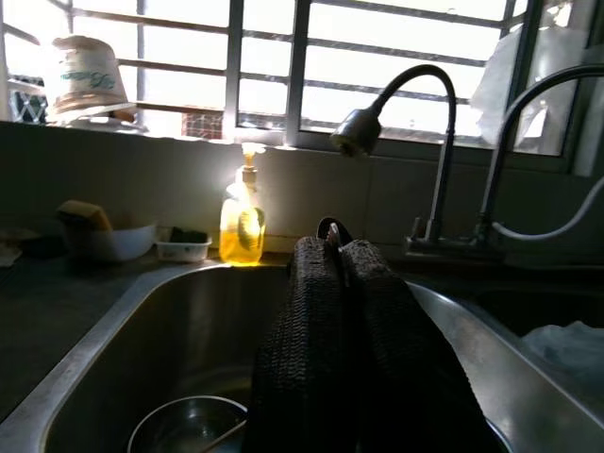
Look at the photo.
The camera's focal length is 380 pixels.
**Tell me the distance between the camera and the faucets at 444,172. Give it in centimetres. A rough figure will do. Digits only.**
59

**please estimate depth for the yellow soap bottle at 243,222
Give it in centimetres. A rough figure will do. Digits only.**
63

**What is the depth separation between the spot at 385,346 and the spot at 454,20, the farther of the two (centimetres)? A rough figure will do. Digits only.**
71

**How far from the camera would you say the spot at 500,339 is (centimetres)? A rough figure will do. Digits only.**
47

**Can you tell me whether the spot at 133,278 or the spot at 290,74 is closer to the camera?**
spot at 133,278

